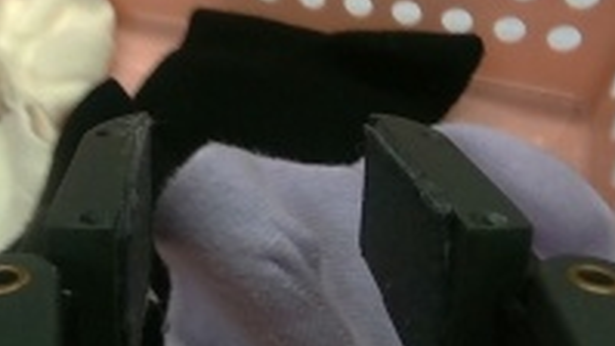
Estimate the distance between the camera and the spot at pixel 443,236.
Answer:
About 0.077 meters
how far apart the spot at pixel 332,10 and the black sock seen at 295,81
Answer:
About 0.030 meters
From the camera, how far is the spot at pixel 387,103?
Answer:
About 0.201 meters
Depth to the black sock seen at 295,81, please.
Answer:
About 0.201 meters
please estimate depth for the spot at pixel 254,319
Answer:
About 0.092 meters
More than 0.3 meters between the camera and the spot at pixel 424,103?
Answer:
No
Give me the range from the camera to the spot at pixel 319,97.
Answer:
About 0.200 meters
